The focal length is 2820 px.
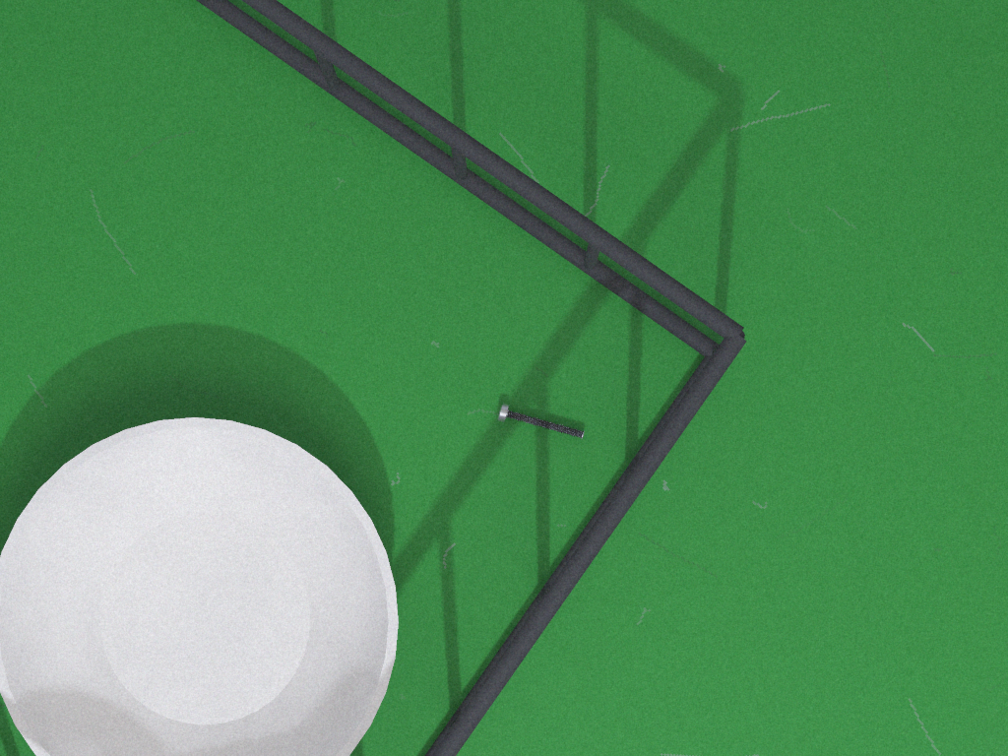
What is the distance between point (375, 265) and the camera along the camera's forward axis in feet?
2.901

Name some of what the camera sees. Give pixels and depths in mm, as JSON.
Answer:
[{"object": "bolt", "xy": [536, 421], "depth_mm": 877}]

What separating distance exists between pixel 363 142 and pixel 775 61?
132 mm

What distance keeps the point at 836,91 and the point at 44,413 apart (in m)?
0.268

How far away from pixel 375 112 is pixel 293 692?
18.2 centimetres

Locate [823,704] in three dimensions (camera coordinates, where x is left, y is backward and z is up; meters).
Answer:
(-0.099, -0.876, -0.101)

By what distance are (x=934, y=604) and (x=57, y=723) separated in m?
0.273

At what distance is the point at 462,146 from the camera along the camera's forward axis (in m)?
0.798

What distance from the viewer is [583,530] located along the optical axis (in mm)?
875

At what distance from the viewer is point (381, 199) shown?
88.5 cm

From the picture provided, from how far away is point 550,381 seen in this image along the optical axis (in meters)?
0.882

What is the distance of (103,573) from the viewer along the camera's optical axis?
0.874 meters

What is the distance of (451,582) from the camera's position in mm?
878

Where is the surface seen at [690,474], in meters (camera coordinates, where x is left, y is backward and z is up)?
(-0.058, -0.880, -0.030)

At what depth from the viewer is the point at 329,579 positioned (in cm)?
86.8
